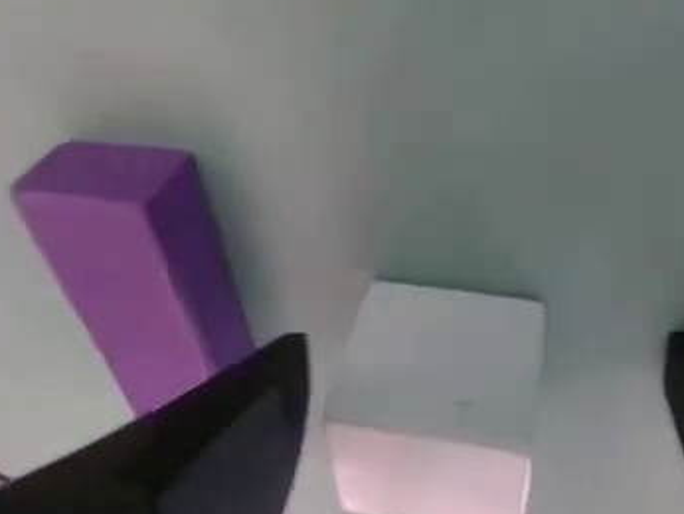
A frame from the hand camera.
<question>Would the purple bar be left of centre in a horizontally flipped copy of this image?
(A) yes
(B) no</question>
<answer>B</answer>
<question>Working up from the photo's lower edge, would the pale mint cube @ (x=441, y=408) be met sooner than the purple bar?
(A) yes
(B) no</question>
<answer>A</answer>
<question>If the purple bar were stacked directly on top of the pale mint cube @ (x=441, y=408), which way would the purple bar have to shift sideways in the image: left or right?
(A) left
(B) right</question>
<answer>B</answer>
